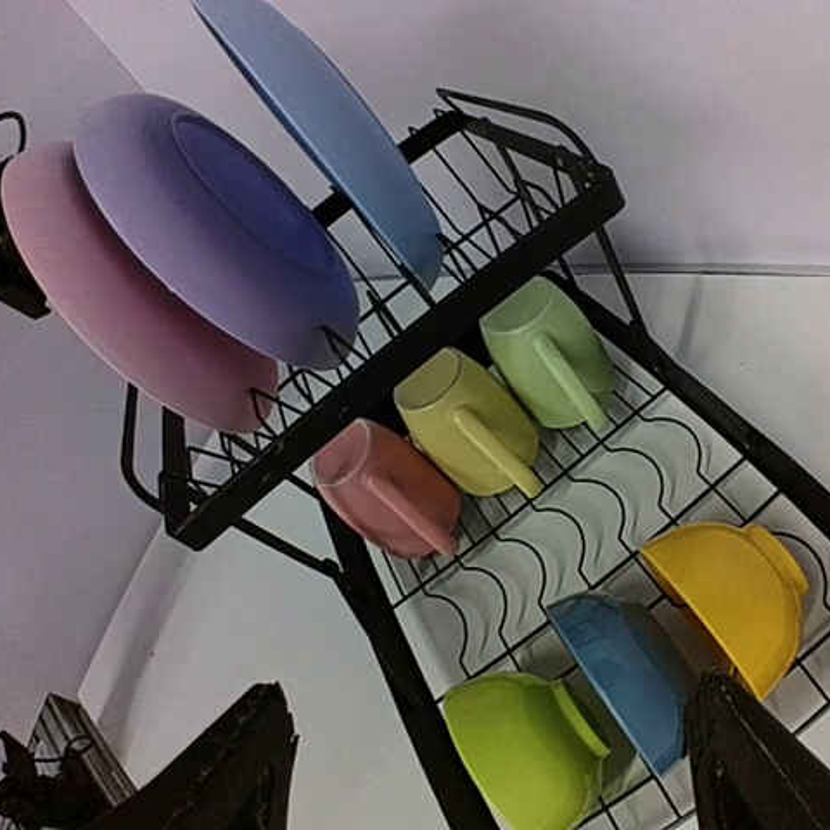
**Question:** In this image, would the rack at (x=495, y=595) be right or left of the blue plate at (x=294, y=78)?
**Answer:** right

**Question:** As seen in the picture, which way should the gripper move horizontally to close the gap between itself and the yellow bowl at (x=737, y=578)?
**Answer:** right

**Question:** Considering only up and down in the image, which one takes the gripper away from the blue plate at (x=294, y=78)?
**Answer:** down

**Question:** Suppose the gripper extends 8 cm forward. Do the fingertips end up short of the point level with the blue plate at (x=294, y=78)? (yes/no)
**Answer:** yes

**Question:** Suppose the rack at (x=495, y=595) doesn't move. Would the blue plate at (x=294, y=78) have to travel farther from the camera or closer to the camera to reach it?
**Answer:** farther

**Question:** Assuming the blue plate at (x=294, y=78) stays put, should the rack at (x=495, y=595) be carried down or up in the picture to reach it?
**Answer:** up

